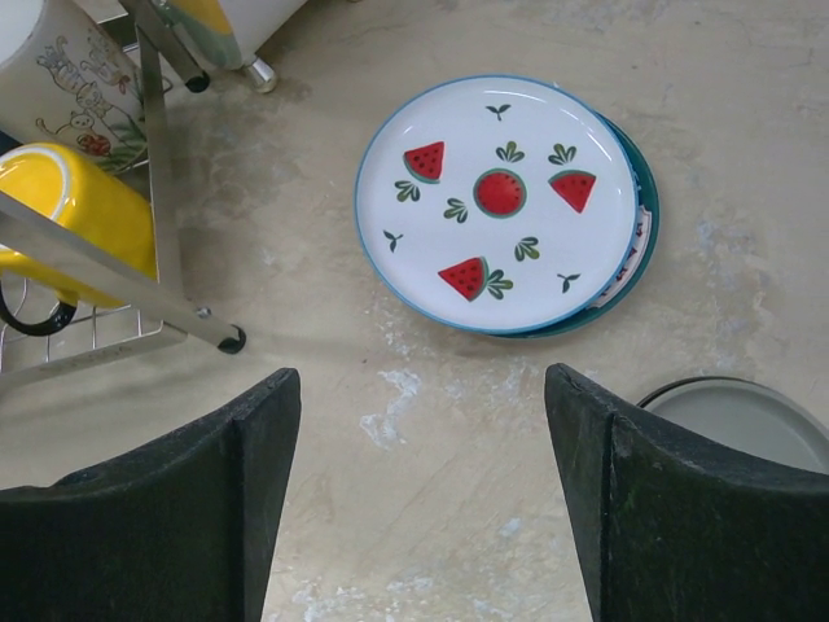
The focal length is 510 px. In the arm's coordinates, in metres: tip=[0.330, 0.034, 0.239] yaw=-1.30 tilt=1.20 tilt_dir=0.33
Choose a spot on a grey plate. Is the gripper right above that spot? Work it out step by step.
Grey plate: at (744, 415)
Where the gripper would land: (469, 433)
Gap right in the picture ≈ 0.178 m
Gap up in the picture ≈ 0.006 m
Picture right, in the arm's axes = (cos(yaw), sin(yaw)) = (cos(-1.30), sin(-1.30)) = (0.267, -0.964)
Picture up, in the arm's axes = (-sin(yaw), cos(yaw)) = (0.964, 0.267)
Move = gap right × picture right + gap up × picture up = 0.178 × (0.267, -0.964) + 0.006 × (0.964, 0.267) = (0.053, -0.170) m
New position = tip + move = (0.330, 0.034) + (0.053, -0.170) = (0.383, -0.136) m
Length of the move = √(0.053² + (-0.170)²) = 0.178 m
Lined up (within 0.02 m)? 0.178 ≥ 0.02, so no
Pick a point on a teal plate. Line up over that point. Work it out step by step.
Teal plate: at (649, 197)
Where the gripper would land: (469, 433)
Gap right in the picture ≈ 0.137 m
Gap up in the picture ≈ 0.161 m
Picture right, in the arm's axes = (cos(yaw), sin(yaw)) = (cos(-1.30), sin(-1.30)) = (0.267, -0.964)
Picture up, in the arm's axes = (-sin(yaw), cos(yaw)) = (0.964, 0.267)
Move = gap right × picture right + gap up × picture up = 0.137 × (0.267, -0.964) + 0.161 × (0.964, 0.267) = (0.192, -0.089) m
New position = tip + move = (0.330, 0.034) + (0.192, -0.089) = (0.522, -0.055) m
Length of the move = √(0.192² + (-0.089)²) = 0.212 m
Already lined up (within 0.02 m)? 0.212 ≥ 0.02, so no
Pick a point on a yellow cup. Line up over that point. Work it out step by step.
Yellow cup: at (53, 180)
Where the gripper would land: (469, 433)
Gap right in the picture ≈ -0.233 m
Gap up in the picture ≈ 0.138 m
Picture right, in the arm's axes = (cos(yaw), sin(yaw)) = (cos(-1.30), sin(-1.30)) = (0.267, -0.964)
Picture up, in the arm's axes = (-sin(yaw), cos(yaw)) = (0.964, 0.267)
Move = gap right × picture right + gap up × picture up = -0.233 × (0.267, -0.964) + 0.138 × (0.964, 0.267) = (0.071, 0.261) m
New position = tip + move = (0.330, 0.034) + (0.071, 0.261) = (0.401, 0.295) m
Length of the move = √(0.071² + 0.261²) = 0.270 m
Already lined up (within 0.02 m)? 0.270 ≥ 0.02, so no
